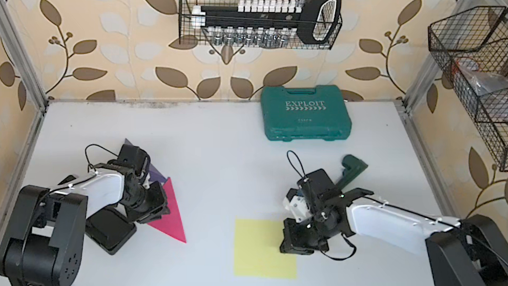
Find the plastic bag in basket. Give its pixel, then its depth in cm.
(498, 98), 71.1 cm
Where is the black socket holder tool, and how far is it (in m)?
(310, 17), 0.855 m
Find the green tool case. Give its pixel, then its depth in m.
(305, 111), 1.138 m
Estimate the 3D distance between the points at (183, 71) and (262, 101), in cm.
25.9
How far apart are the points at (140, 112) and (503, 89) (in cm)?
90.3
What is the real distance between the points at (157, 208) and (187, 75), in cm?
48.9
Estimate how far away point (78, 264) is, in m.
0.545
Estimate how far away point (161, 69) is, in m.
1.182
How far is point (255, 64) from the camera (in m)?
1.157
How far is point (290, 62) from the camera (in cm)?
115.4
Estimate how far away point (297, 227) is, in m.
0.829
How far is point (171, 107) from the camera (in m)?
1.224
